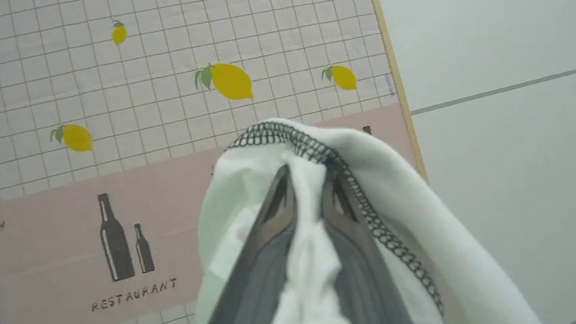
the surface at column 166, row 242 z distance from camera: 734 millimetres
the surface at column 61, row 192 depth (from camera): 701 millimetres
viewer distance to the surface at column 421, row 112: 958 millimetres
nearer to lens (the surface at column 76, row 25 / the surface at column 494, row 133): the surface at column 76, row 25
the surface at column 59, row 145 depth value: 700 millimetres
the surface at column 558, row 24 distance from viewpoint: 1000 millimetres
